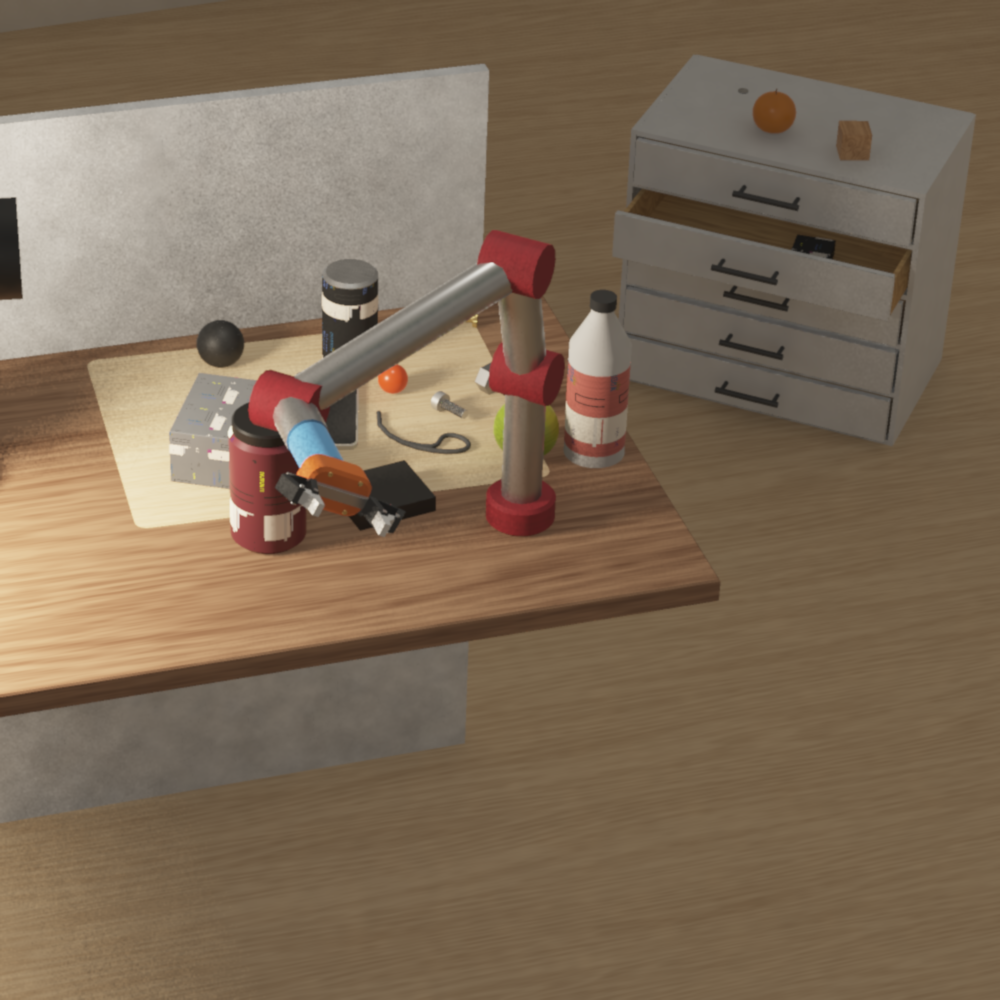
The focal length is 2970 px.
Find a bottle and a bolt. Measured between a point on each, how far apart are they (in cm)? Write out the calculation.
Bottle: at (598, 386), depth ≈ 331.4 cm
Bolt: at (445, 403), depth ≈ 344.9 cm
Difference across the image ≈ 17.4 cm
Depth difference = 344.9 - 331.4 = 13.5 cm
Distance = sqrt(difference across the image^2 + depth difference^2) = sqrt(17.4^2 + 13.5^2) = 22.0 cm
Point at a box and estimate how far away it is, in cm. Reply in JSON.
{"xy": [206, 430], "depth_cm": 328.9}
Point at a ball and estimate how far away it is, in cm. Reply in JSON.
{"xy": [393, 379], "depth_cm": 346.6}
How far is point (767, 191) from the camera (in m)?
4.97
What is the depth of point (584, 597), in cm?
317.3
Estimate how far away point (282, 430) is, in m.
2.97
